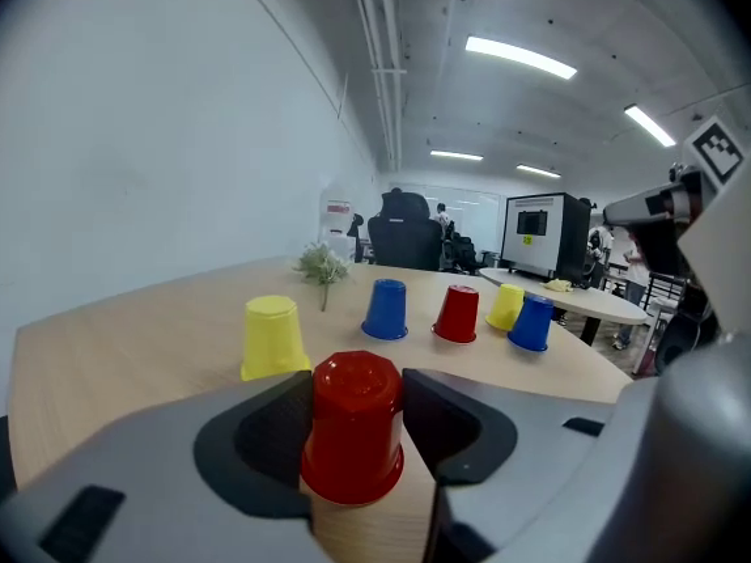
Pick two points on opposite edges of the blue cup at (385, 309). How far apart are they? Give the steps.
Actual span ~ 5.3 cm
Edges: (368, 309), (404, 309)
Apparent span = 404 - 368 = 36 px
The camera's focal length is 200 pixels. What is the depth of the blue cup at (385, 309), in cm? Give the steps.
Distance from the camera = focal length * actual span / apparent span = 200 * 5.3 / 36 = 29.4 cm
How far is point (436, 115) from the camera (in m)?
3.681
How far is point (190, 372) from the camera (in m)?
0.158
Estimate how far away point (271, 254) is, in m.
1.090
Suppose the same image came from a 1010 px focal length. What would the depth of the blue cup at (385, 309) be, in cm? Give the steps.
Distance from the camera = focal length * actual span / apparent span = 1010 * 5.3 / 36 = 148.7 cm
